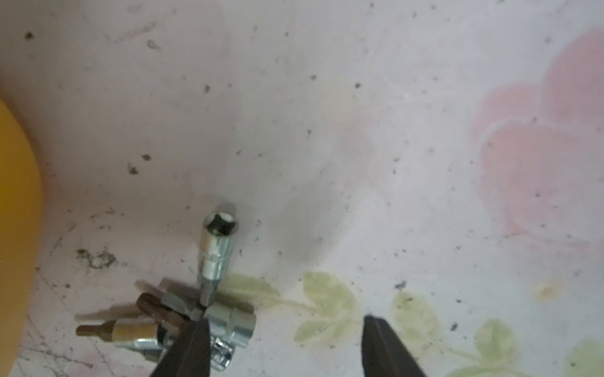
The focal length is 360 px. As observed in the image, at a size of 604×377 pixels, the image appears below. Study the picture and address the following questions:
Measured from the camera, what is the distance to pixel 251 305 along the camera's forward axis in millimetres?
135

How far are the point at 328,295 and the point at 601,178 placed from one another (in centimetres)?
8.9

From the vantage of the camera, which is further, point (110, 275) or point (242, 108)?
point (110, 275)

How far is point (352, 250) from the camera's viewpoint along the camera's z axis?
4.79 inches

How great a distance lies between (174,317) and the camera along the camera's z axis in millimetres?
130

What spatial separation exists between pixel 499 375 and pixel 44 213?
17.7cm

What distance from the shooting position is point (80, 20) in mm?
82

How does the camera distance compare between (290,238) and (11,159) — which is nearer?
(11,159)

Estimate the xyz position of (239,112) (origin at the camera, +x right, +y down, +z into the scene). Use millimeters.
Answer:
(-18, -20, 96)

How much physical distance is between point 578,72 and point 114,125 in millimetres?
123

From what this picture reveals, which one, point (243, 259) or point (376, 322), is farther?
point (243, 259)

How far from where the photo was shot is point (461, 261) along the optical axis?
4.88 inches

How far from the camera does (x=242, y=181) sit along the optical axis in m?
0.108

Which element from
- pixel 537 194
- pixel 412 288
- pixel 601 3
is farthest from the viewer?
pixel 412 288

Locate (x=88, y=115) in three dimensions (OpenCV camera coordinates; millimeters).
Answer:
(-60, -19, 96)

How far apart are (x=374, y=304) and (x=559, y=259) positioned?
0.061 metres

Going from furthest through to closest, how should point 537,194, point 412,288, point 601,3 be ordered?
point 412,288
point 537,194
point 601,3

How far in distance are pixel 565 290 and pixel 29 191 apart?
0.556ft

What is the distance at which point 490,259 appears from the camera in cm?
12.4

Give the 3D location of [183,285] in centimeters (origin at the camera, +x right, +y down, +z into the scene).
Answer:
(-4.2, 3.1, 13.0)

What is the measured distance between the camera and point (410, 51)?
0.287ft

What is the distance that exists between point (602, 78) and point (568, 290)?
0.071m

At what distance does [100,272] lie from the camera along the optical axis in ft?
0.418
